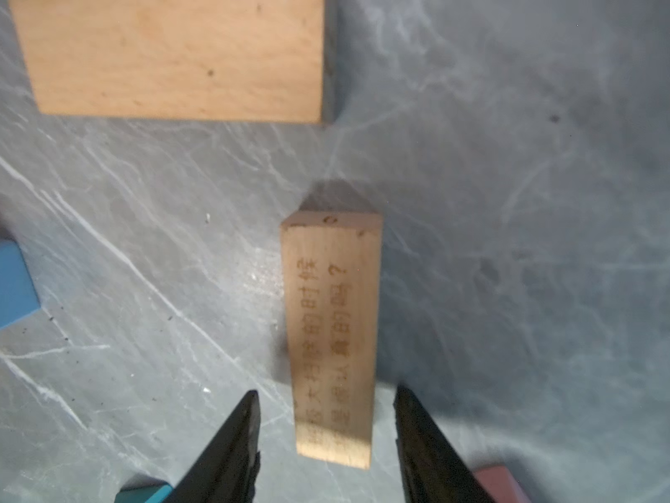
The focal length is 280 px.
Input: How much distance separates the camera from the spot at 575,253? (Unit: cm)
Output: 7.2 cm
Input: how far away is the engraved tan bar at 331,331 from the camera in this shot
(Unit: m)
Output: 0.076 m
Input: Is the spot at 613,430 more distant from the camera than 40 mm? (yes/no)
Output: Yes
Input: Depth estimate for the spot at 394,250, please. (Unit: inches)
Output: 3.2 in
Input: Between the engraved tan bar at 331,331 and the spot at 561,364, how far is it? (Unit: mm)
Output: 67 mm
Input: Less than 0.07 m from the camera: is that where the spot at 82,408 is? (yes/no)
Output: No
